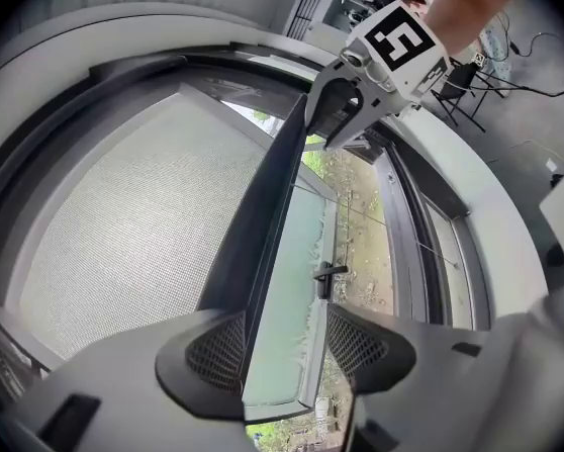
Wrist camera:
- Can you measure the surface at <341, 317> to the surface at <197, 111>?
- 65 centimeters
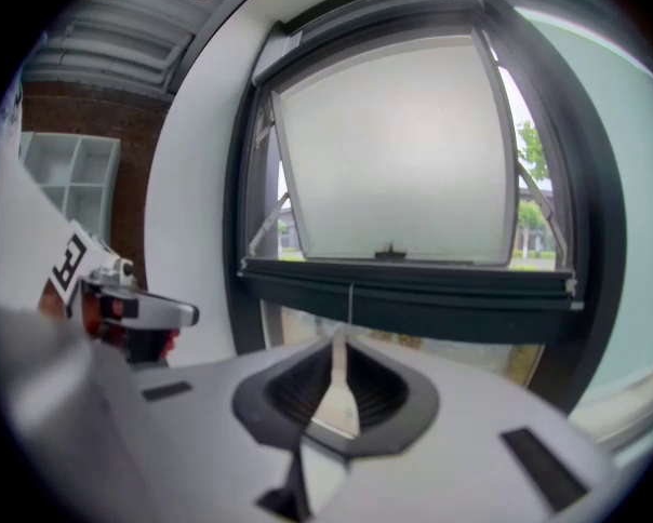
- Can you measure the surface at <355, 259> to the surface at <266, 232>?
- 36 centimeters
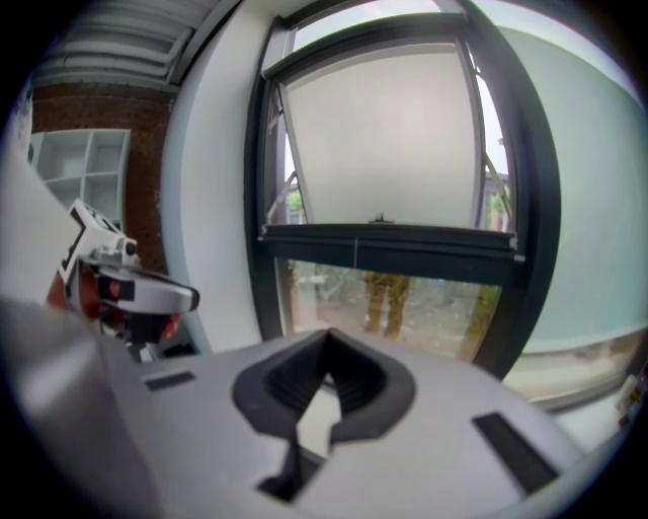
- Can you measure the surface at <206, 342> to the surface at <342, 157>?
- 98 centimeters
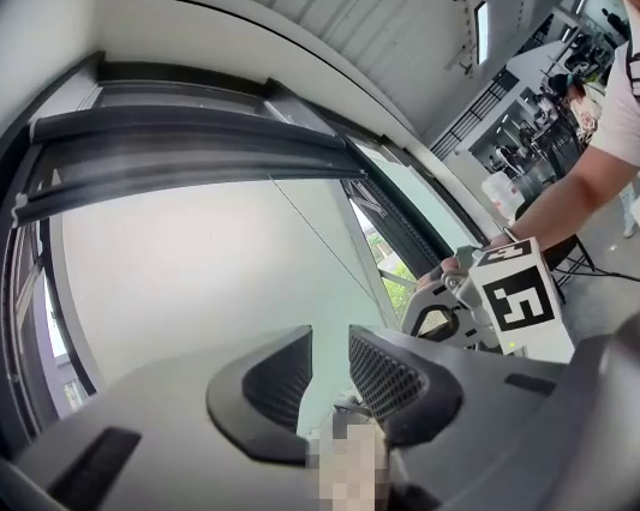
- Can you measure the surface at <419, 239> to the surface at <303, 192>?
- 41 centimeters
